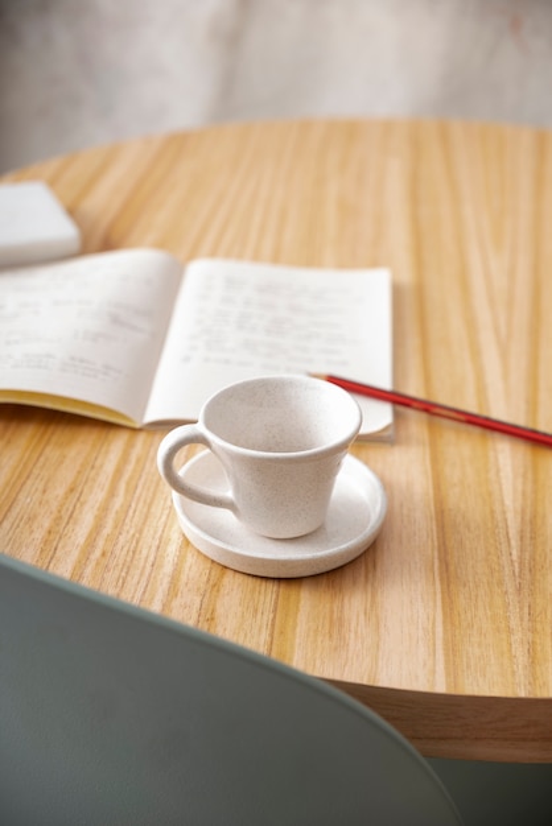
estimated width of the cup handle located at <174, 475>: 1.2in
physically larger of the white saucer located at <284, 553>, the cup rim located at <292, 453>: the white saucer
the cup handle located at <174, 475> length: 1.8in
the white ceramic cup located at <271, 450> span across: 3.4in
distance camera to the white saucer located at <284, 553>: 30.8in
